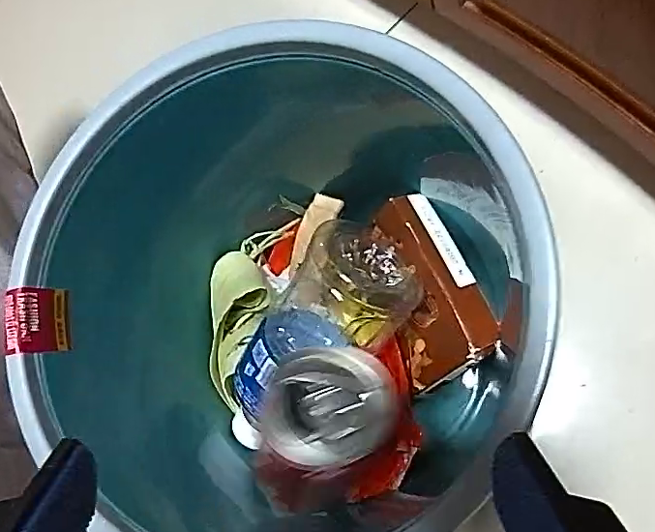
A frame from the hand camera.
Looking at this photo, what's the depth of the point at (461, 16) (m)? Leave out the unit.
0.582
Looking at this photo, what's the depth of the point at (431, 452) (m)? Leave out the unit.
0.307
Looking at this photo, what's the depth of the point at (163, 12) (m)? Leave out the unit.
0.874
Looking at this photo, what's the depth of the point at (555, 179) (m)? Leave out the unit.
0.629
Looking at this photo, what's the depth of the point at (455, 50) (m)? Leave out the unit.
0.700
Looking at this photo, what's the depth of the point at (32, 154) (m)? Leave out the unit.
0.891
